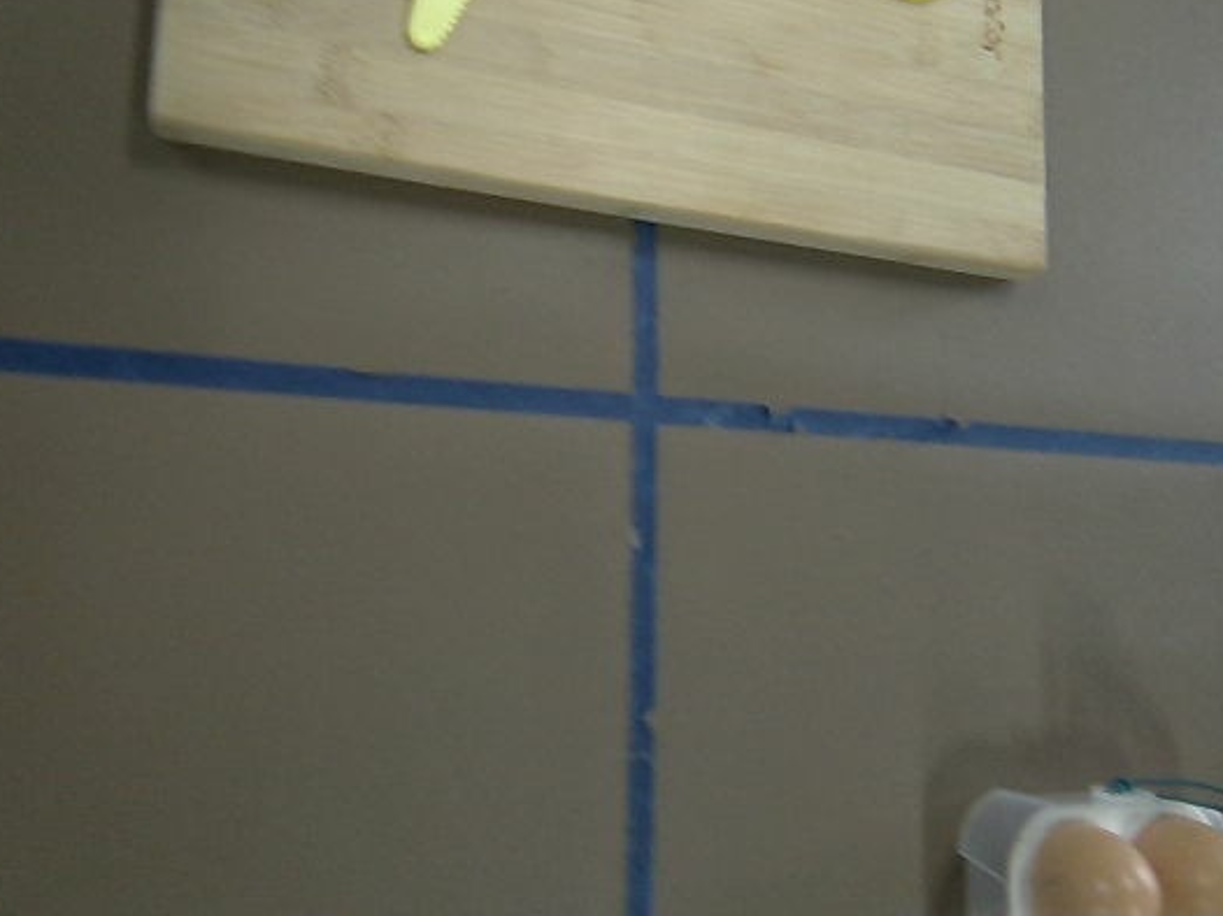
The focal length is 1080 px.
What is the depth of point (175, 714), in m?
0.322
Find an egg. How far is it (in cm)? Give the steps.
Location: (1091, 870)
Endpoints: (1031, 868), (1149, 868)
Apparent span = 1149 - 1031 = 118 px
True span ~ 4.1 cm
Distance = focal length * true span / apparent span = 1080 * 4.1 / 118 = 37.5 cm
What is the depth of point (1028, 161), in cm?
44.0
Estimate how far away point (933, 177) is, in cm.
42.1
